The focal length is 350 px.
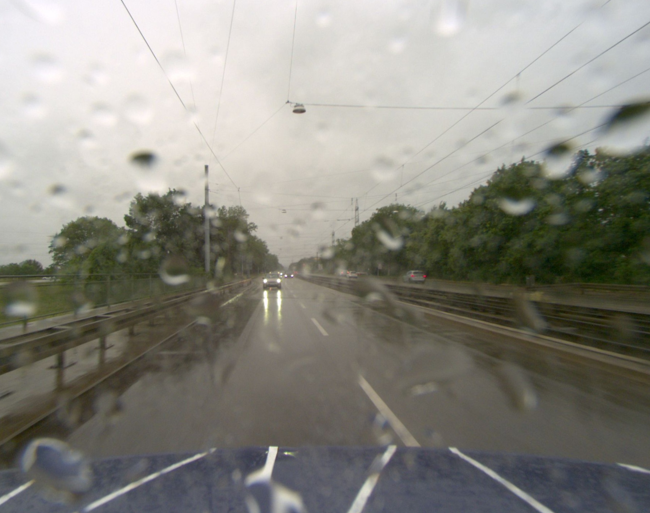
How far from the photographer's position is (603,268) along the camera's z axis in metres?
28.2

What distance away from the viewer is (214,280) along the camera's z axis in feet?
121

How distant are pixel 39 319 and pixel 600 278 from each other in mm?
33510

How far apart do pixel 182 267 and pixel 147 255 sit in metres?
3.56

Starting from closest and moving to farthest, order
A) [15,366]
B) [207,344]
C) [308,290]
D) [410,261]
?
1. [15,366]
2. [207,344]
3. [308,290]
4. [410,261]

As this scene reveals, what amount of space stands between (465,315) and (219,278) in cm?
3209

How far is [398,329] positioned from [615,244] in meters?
26.2

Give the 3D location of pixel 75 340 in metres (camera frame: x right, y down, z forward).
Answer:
(-3.72, 1.24, 4.60)

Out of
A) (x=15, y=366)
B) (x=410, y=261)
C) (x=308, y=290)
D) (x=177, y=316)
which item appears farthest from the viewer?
(x=410, y=261)

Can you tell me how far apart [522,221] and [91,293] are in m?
38.4

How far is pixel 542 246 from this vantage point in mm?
31334

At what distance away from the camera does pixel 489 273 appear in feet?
133

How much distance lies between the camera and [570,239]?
97.9 feet

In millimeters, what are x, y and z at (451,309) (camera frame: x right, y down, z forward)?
(3959, 1756, 12044)

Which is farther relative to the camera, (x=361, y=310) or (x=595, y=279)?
(x=595, y=279)

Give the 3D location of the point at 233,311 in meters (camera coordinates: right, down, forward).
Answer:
(-3.86, 2.27, 13.80)

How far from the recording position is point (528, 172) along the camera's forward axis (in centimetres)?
4027

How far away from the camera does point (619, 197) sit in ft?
92.5

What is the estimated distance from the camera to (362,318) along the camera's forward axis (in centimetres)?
1111

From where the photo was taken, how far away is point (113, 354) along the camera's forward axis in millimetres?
6122

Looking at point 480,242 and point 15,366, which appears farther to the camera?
point 480,242

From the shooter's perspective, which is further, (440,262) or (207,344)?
(440,262)

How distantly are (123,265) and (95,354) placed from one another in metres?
27.0
